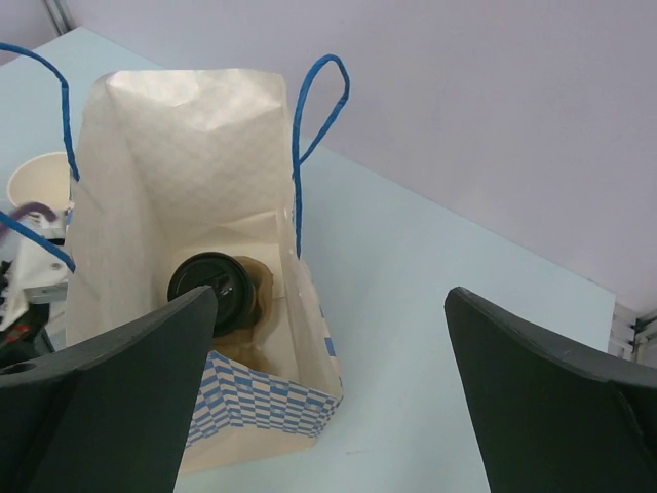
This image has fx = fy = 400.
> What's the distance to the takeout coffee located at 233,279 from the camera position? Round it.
41 cm.
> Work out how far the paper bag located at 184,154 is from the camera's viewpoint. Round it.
40 cm.
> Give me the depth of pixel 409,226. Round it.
64 cm.
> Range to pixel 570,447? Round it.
7 cm.
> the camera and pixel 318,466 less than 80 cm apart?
Yes.
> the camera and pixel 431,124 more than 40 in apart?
No.
